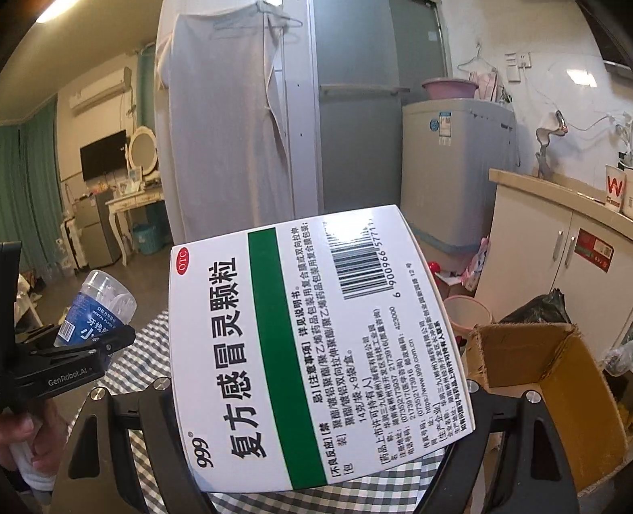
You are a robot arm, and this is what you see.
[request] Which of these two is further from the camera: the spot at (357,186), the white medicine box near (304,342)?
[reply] the spot at (357,186)
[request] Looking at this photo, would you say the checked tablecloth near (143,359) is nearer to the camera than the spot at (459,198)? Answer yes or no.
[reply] yes
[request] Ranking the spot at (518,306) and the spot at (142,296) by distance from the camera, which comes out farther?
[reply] the spot at (142,296)
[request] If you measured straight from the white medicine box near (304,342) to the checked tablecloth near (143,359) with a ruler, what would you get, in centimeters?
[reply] about 47.3 cm
